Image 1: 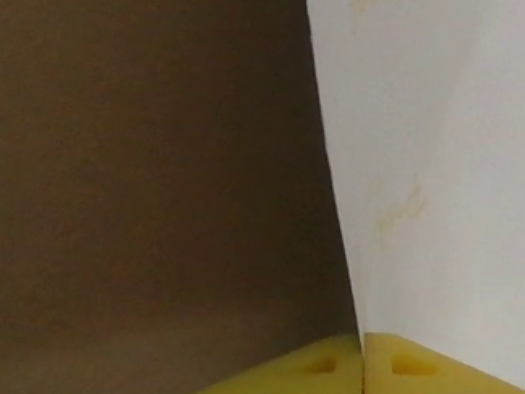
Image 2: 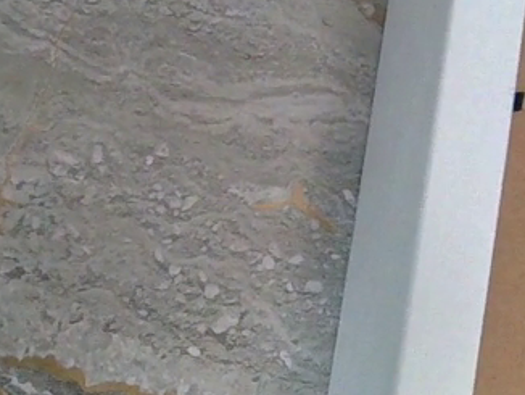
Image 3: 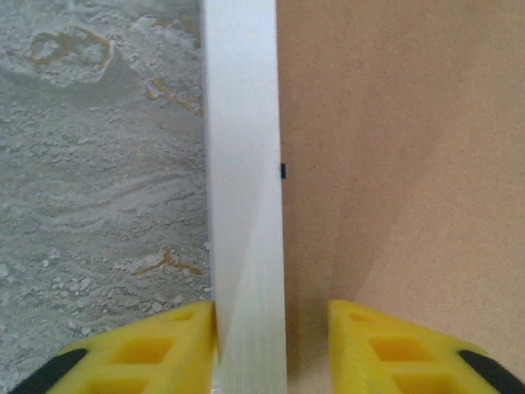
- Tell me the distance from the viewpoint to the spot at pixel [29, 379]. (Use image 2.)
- 12.1 cm
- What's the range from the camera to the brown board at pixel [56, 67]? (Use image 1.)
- 11.5 cm
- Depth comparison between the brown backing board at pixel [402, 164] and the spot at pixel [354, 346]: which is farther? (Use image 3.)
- The brown backing board at pixel [402, 164]
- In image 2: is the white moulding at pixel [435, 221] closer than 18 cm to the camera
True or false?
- True
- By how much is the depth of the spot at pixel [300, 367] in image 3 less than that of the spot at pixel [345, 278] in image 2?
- 3.7 cm
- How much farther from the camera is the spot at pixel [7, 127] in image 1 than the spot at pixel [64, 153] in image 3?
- 2.1 cm
